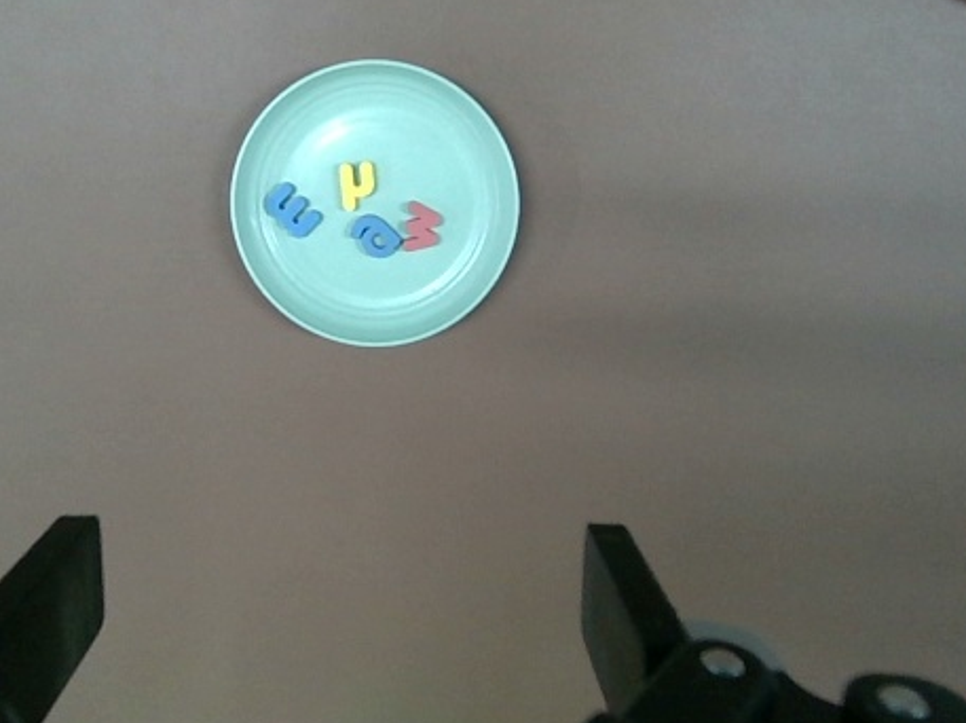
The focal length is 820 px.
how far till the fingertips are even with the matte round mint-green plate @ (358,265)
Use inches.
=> 17.1 in.
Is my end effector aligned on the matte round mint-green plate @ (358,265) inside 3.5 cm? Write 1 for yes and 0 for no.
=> 1
